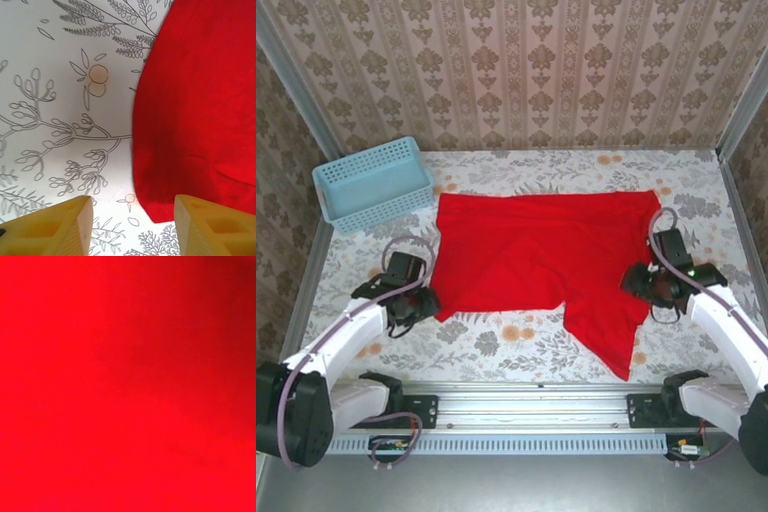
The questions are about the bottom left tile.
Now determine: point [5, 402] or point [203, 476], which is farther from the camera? point [5, 402]
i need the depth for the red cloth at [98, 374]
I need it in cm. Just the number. 19.7
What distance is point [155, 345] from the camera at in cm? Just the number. 18.8
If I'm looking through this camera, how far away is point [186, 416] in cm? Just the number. 18.4
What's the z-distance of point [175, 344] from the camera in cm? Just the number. 18.6
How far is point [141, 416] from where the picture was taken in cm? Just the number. 19.0
